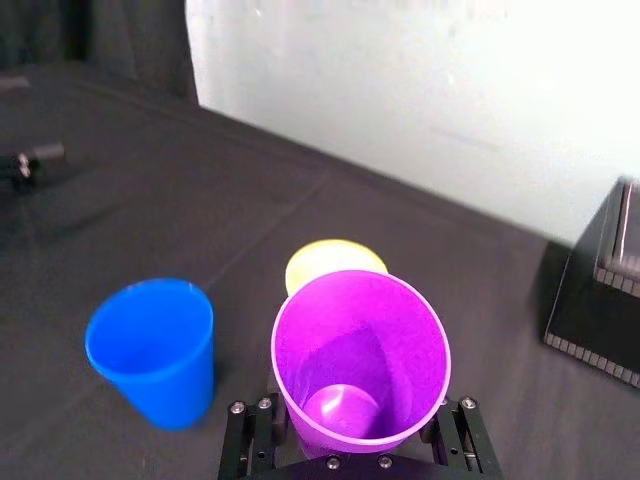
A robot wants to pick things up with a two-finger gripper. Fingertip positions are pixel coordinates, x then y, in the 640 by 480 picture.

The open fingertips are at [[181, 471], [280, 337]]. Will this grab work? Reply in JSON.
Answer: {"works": false, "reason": "misses"}

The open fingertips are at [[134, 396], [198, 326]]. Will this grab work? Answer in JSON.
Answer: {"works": false, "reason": "too_narrow"}

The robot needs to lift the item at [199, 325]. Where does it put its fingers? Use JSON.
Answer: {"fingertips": [[83, 391], [232, 325]]}

